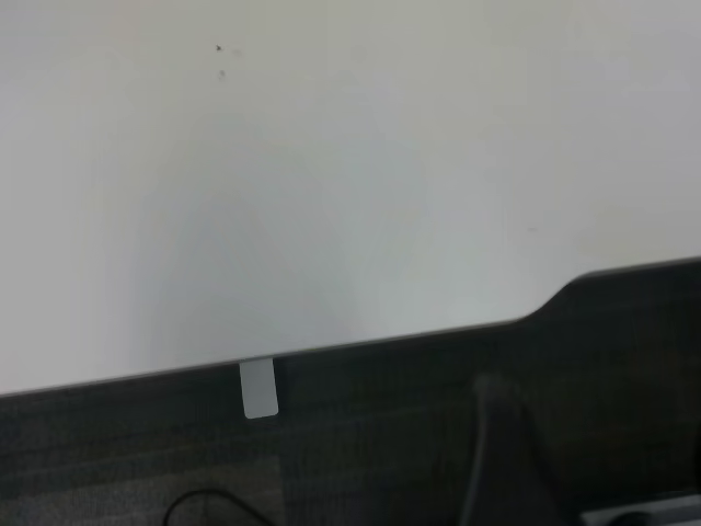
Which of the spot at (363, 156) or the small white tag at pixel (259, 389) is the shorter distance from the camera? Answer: The spot at (363, 156) is closer.
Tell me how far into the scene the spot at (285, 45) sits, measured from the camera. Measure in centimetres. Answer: Maybe 51.8cm.
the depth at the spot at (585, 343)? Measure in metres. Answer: About 1.431m from the camera.
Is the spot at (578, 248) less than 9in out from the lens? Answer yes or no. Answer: no
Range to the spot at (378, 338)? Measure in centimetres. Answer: 46.8cm, roughly.
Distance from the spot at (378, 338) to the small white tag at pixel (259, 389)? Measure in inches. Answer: 39.1in or so.
